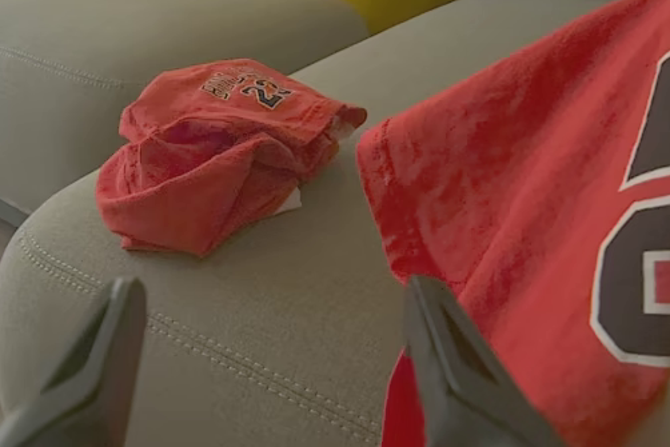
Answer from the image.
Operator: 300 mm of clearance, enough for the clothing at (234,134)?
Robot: yes
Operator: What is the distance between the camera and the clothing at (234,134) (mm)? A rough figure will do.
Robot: 418 mm
